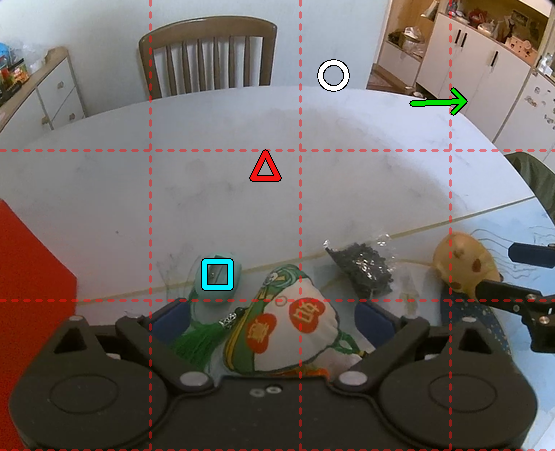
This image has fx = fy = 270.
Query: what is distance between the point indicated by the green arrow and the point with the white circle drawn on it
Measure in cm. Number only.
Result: 136.2
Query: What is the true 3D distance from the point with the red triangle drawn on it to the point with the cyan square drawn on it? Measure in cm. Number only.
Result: 13.8
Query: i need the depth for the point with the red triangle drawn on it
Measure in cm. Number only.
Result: 27.7
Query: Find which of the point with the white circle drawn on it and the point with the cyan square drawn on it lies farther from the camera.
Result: point with the white circle drawn on it
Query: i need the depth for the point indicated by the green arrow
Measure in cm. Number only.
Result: 159.3
